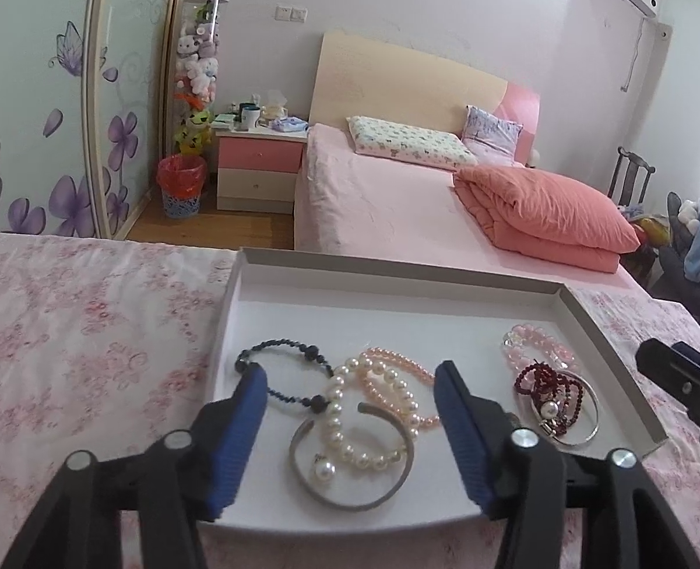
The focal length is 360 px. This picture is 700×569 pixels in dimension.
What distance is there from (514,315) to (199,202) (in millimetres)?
1878

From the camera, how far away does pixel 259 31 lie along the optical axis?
1589 millimetres

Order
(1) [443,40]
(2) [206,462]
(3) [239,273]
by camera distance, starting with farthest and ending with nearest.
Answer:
(1) [443,40]
(3) [239,273]
(2) [206,462]

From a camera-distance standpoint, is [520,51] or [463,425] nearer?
[463,425]

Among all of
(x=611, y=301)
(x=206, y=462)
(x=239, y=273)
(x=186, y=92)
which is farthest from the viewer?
(x=186, y=92)

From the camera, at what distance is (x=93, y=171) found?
3.610 feet

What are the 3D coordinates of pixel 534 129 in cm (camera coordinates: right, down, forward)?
(125.4, -105.3, 204.4)

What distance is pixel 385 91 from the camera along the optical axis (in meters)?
1.847

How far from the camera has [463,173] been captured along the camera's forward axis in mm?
1439

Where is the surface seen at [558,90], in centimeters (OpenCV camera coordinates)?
(150.2, -139.4, 197.8)

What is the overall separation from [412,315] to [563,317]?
0.568ft

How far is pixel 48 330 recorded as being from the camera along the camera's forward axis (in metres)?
0.197

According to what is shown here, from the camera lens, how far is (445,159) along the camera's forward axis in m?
1.673

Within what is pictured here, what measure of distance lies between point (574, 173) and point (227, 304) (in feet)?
9.994

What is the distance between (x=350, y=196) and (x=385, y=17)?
1300mm

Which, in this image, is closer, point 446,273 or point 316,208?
point 446,273

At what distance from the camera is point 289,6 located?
5.001 ft

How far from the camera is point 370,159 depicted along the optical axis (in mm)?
1586

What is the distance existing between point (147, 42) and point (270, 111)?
2.635ft

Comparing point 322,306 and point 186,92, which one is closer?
point 322,306

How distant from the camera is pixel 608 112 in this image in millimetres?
2090

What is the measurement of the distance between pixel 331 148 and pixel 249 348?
154.5 cm

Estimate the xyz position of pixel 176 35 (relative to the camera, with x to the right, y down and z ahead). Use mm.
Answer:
(-943, -1346, 1425)
